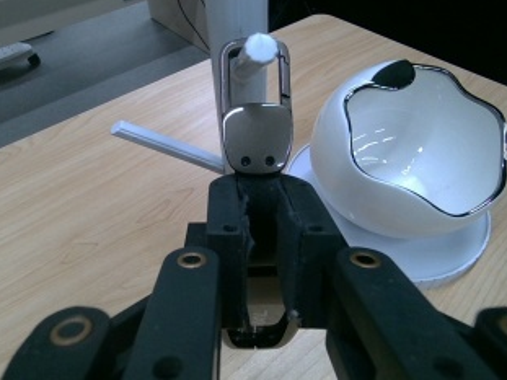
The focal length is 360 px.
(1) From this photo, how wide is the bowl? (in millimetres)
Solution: 124 mm
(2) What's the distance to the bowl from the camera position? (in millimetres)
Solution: 301 mm
